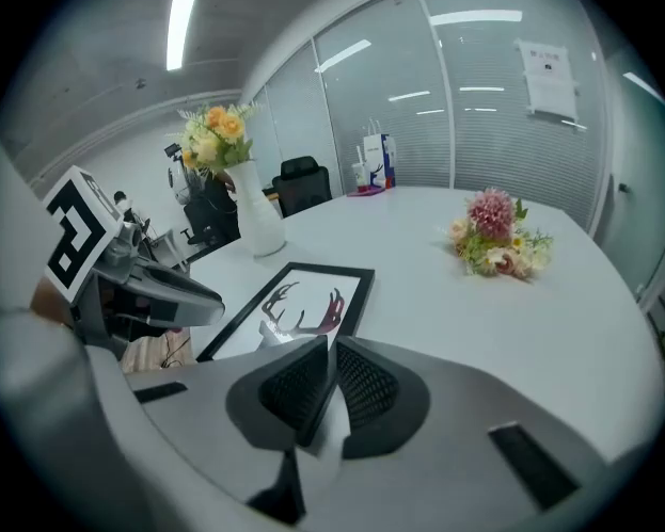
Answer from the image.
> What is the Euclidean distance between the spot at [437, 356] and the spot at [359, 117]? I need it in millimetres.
The estimated distance from the spot at [359, 117] to the spot at [437, 356] is 1646mm.
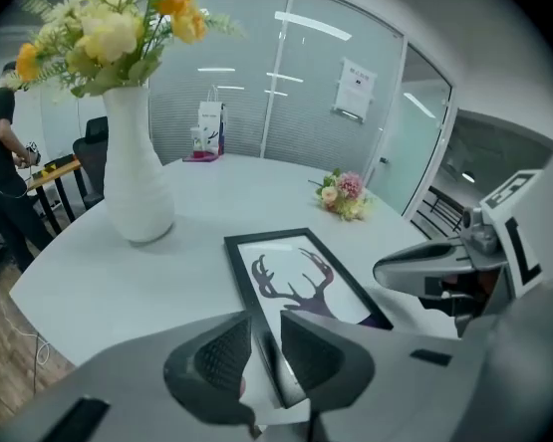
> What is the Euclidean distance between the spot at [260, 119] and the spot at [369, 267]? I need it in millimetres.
The estimated distance from the spot at [369, 267] to the spot at [260, 119] is 1268mm.
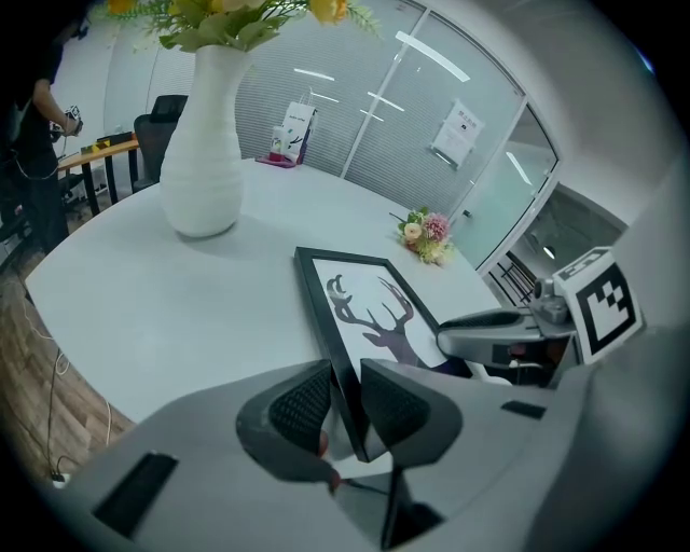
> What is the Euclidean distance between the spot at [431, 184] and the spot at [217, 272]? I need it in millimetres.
The estimated distance from the spot at [217, 272] to the spot at [431, 184] is 1495mm.
